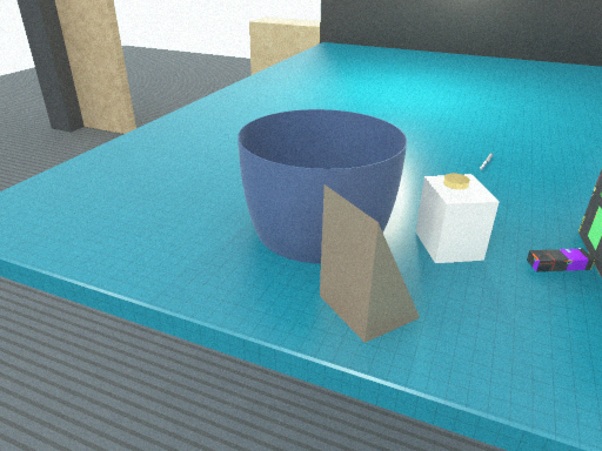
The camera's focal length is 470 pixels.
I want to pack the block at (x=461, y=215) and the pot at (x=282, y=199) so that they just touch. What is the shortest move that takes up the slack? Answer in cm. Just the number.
2.6
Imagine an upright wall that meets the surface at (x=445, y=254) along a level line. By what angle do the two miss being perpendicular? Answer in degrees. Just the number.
90
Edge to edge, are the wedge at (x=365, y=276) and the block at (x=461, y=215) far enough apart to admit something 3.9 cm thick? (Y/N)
Y
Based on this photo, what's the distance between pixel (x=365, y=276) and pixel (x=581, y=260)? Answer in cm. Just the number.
26.0
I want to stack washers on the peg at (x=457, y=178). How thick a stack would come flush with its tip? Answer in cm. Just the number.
0.7
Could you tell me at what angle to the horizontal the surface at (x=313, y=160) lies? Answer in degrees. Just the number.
82
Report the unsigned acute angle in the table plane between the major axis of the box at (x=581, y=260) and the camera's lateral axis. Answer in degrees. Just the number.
4
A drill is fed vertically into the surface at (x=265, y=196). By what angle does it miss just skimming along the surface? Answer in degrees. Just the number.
4
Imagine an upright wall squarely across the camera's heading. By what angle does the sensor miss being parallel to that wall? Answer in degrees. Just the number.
31
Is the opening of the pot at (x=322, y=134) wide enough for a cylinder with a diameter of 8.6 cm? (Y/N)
Y
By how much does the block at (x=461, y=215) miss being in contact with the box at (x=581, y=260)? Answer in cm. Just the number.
4.5
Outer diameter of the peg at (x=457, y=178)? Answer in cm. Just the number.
2.6
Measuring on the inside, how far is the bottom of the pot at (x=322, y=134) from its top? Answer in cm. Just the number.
10.9
